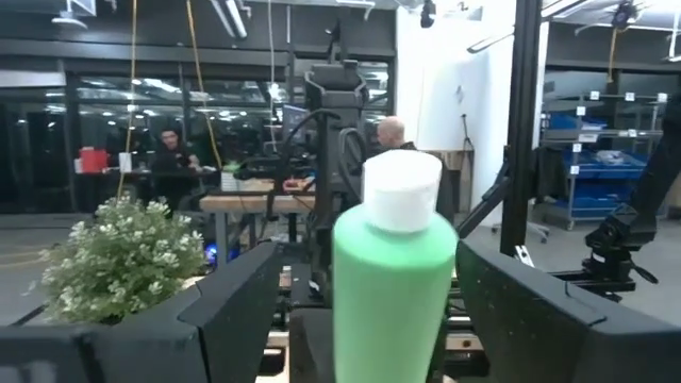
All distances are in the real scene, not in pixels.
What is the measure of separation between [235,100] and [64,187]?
81.93 inches

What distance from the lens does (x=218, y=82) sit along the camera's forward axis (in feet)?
12.472

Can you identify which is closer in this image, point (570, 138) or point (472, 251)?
point (472, 251)

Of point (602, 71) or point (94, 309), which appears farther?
point (602, 71)

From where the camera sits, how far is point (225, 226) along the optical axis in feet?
6.355

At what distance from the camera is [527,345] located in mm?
73

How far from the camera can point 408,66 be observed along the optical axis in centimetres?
422.3

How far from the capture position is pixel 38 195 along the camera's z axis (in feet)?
12.104

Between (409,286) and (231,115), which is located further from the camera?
(231,115)

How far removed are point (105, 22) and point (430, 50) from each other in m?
3.650

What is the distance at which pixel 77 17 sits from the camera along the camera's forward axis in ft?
11.749

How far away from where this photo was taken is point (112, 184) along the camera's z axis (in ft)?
12.255

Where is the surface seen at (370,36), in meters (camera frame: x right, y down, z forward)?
(0.354, -1.996, 4.340)

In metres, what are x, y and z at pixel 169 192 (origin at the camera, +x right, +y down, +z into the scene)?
(-1.889, -0.029, 3.747)

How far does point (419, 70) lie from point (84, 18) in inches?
147.16

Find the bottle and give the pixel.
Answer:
(388,277)

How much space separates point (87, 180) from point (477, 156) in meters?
4.576

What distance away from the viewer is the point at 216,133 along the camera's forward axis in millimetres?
3800
